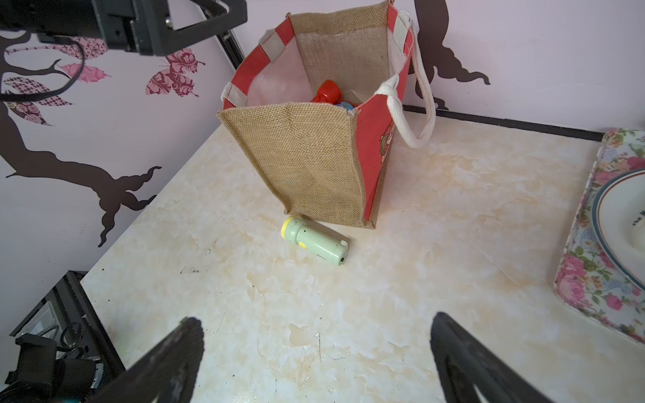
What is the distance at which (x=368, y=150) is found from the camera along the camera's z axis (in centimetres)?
31.7

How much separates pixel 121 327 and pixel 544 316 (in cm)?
70.9

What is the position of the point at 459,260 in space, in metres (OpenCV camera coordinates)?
(0.207, 0.083, 0.361)

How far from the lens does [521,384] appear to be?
6.4 centimetres

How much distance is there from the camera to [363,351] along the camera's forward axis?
1.104 feet

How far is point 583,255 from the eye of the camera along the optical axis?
32.2cm

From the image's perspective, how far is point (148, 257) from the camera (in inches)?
21.16

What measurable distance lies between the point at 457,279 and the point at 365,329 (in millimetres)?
150

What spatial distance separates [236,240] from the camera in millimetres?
493

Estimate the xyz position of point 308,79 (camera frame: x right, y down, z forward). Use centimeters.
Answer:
(-3.0, -23.8, 48.2)

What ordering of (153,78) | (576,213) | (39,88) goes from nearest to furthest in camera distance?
(576,213) → (39,88) → (153,78)

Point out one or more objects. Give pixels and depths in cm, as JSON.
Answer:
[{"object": "tan burlap tote bag", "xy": [309, 158], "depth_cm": 31.6}]

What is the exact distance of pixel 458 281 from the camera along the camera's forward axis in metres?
0.349

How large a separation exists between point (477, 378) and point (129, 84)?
0.799m

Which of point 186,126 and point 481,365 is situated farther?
point 186,126

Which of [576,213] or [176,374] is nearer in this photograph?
[176,374]

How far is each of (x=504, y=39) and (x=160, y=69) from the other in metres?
0.784

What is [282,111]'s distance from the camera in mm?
278
